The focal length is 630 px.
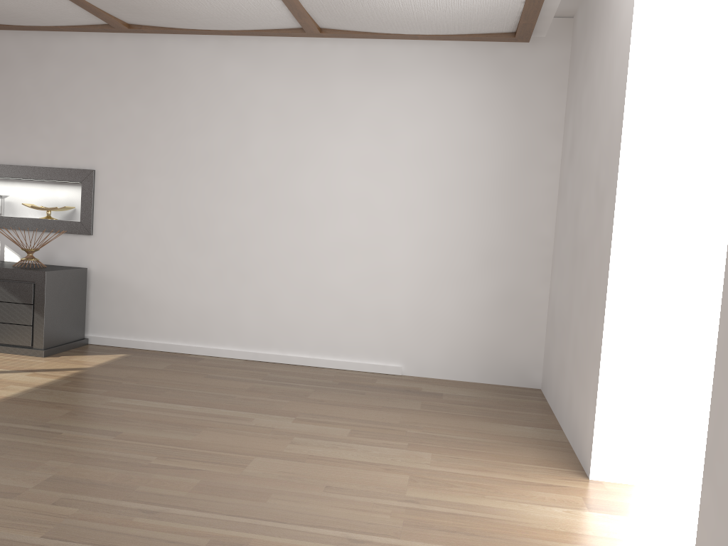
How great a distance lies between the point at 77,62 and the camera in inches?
193

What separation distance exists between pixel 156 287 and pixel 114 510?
2.87 meters

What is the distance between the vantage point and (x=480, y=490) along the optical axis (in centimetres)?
262

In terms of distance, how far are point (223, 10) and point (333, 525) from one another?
122 inches

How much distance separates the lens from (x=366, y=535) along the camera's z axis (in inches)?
85.3

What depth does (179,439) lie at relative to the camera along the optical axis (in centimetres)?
298

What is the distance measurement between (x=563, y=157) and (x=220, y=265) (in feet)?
8.56

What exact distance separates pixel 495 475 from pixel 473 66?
2.88 meters

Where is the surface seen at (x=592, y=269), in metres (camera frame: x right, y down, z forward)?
(1.13, -0.02, 3.10)

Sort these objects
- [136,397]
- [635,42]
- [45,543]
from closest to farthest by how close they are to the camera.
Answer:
1. [45,543]
2. [635,42]
3. [136,397]

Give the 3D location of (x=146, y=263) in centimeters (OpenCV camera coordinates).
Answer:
(-169, -7, 490)

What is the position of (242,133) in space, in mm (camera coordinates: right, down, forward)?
(-914, -1047, 4726)

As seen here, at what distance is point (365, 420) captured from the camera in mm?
3478

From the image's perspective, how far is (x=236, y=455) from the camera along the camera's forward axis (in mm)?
2829

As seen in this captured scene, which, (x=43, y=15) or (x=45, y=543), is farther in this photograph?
(x=43, y=15)

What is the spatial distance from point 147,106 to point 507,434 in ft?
11.6

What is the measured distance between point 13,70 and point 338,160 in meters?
2.71

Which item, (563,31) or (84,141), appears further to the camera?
(84,141)

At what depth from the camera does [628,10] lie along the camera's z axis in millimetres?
2789

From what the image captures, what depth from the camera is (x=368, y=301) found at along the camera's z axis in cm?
466

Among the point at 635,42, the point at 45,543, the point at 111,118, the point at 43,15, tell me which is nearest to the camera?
the point at 45,543

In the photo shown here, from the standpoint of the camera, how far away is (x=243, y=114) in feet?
15.5
